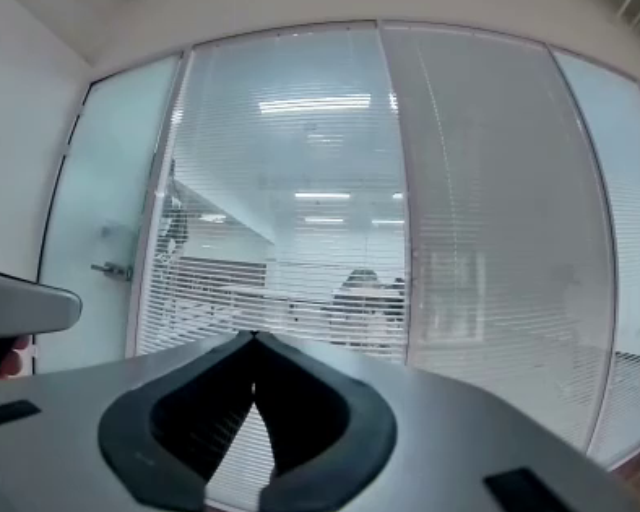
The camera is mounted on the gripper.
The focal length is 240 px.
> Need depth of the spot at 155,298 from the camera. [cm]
Around 86.5 cm
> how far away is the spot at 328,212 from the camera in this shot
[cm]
Around 87.8 cm
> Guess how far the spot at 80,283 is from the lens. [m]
Around 0.884 m
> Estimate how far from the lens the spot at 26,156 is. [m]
Around 0.719 m
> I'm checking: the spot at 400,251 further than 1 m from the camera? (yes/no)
No
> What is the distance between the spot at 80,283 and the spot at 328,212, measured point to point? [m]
Around 1.273 m
